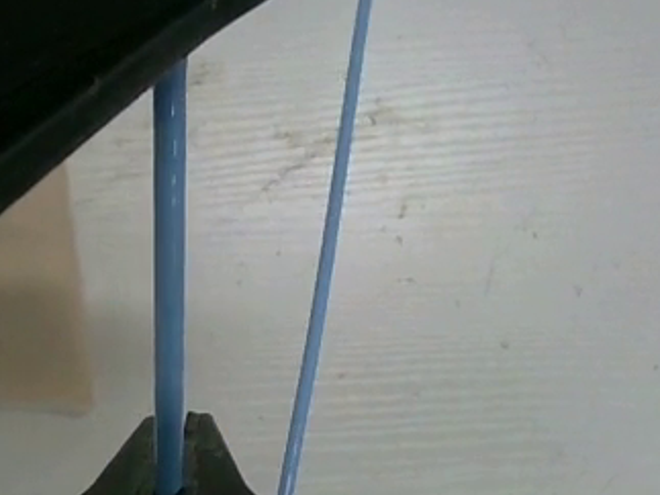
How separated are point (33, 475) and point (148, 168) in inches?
4.46

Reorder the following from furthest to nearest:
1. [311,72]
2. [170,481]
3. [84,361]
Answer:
[311,72] > [84,361] > [170,481]

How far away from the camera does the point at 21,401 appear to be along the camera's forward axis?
0.263m

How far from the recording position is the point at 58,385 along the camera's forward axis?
0.870ft

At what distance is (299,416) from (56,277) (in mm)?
97

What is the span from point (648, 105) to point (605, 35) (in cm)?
2.9

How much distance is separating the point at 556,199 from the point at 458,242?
0.039m

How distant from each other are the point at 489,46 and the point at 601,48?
0.041 m

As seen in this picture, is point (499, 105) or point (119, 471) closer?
point (119, 471)

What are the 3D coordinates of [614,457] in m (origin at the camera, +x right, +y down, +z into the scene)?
(0.100, 0.074, 0.296)

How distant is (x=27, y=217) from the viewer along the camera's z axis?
271mm

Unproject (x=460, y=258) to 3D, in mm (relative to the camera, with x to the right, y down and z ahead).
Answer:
(45, 5, 295)

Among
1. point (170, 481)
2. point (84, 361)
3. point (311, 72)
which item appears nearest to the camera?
point (170, 481)

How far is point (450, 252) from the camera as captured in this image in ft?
0.966

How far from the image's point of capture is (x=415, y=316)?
0.950 feet

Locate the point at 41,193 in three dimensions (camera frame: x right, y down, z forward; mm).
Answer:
(-100, -19, 273)

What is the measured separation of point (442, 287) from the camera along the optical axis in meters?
0.292

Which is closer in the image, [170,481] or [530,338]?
[170,481]

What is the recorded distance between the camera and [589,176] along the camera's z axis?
30.6cm

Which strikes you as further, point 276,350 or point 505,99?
point 505,99

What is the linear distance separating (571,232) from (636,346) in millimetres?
47

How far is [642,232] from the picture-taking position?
30.7 centimetres

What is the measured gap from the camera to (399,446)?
283mm
